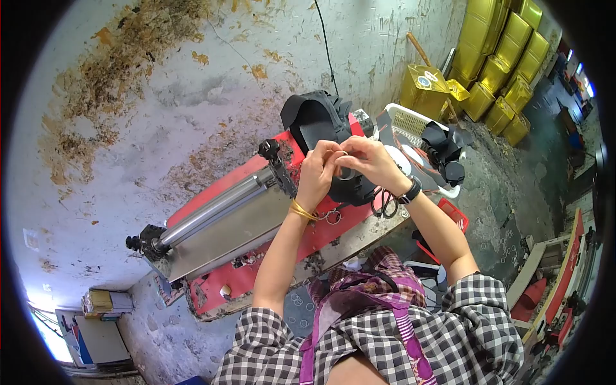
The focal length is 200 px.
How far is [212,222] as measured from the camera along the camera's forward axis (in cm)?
50.2

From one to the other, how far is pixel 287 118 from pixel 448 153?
753 millimetres

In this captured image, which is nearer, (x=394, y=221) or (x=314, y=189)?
(x=314, y=189)

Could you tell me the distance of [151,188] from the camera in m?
0.780

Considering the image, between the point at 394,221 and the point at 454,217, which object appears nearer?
the point at 394,221

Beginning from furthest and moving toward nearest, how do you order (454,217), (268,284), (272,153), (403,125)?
(454,217) > (403,125) > (272,153) > (268,284)

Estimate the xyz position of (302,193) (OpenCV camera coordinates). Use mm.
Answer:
(-10, 3, 333)

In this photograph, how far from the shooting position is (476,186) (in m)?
1.186

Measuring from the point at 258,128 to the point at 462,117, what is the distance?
1.795m

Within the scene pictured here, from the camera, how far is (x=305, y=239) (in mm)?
638

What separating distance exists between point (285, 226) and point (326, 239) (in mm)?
301

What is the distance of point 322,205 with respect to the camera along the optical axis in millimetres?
574

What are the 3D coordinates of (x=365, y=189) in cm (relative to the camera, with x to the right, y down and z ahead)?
(13.1, -0.5, 44.6)

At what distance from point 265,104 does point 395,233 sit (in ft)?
3.658

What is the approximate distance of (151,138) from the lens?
596 mm

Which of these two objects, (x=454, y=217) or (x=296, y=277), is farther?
(x=454, y=217)

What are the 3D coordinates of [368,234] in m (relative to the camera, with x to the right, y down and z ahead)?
(0.187, 0.133, 0.594)

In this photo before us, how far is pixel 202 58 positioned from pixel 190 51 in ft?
0.197

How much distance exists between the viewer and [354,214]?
62.5 cm

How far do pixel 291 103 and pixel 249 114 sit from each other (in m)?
0.481

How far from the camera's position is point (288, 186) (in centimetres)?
43.6

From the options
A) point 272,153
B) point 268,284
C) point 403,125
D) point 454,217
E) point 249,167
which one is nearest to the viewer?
point 268,284

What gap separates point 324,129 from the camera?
41.2 centimetres
